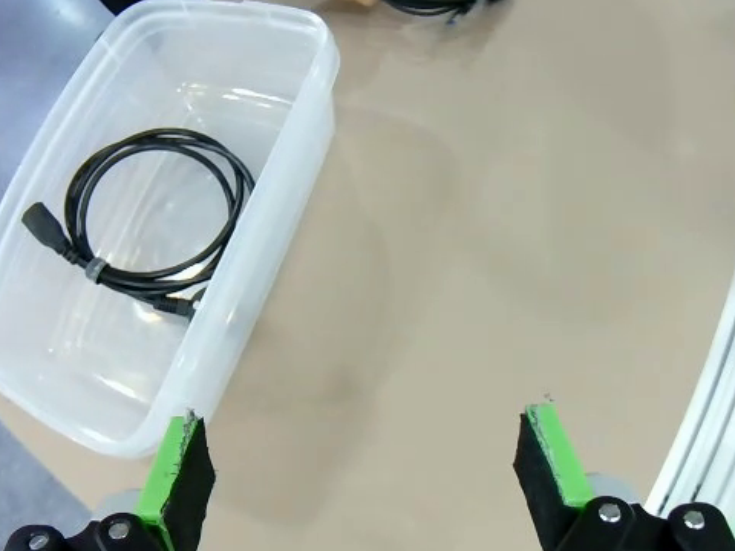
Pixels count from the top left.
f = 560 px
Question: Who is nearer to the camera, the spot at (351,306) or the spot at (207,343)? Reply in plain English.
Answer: The closer one is the spot at (207,343).

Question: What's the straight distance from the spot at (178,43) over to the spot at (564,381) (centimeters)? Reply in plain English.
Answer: The distance is about 41.6 centimeters.

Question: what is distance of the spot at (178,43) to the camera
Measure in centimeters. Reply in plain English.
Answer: I'd estimate 43.3 centimeters.

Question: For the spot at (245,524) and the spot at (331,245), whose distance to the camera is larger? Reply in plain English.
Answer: That's the spot at (331,245).

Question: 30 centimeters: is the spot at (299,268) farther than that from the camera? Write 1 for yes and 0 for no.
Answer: 1

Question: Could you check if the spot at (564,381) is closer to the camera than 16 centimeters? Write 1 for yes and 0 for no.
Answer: 0

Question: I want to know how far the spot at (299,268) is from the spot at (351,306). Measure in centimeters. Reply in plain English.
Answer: Around 5.3 centimeters.

